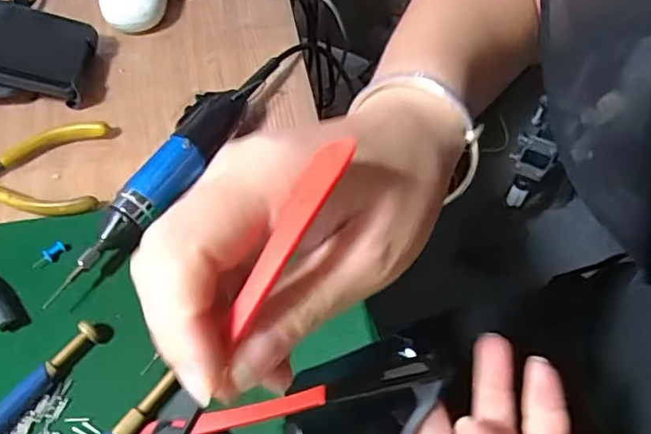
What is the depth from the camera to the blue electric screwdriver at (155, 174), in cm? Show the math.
Edge pixels: (283, 58), (42, 308)
Physical size across the view: about 22.8 cm
Apparent size = sqrt((283 - 42)^2 + (308 - 58)^2) = 347 px
Focal length: about 560 px
Distance = focal length * physical size / apparent size = 560 * 22.8 / 347 = 36.8 cm
